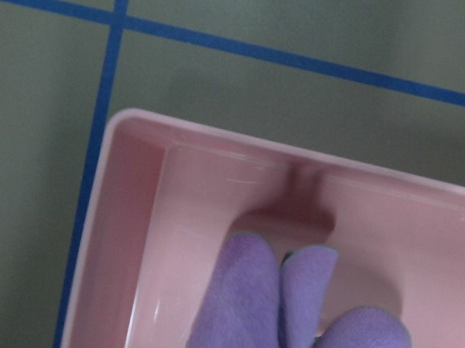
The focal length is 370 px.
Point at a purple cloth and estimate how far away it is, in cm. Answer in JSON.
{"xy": [257, 311], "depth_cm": 20.2}
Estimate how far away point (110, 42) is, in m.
0.293
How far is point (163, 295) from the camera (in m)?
0.301
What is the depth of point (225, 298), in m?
0.208
